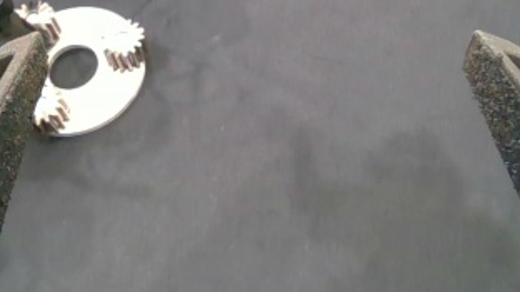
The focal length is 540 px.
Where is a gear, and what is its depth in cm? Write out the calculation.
Location: (125, 40)
Edge pixels: (106, 49), (146, 43)
Size in the image = √((146 − 106)² + (49 − 43)²) = 40 px
Actual size ≈ 3.7 cm
Depth = focal length × actual size / size in the image = 540 × 3.7 / 40 = 50.0 cm
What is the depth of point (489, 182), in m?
0.435
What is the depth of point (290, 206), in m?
0.441
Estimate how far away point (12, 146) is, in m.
0.104
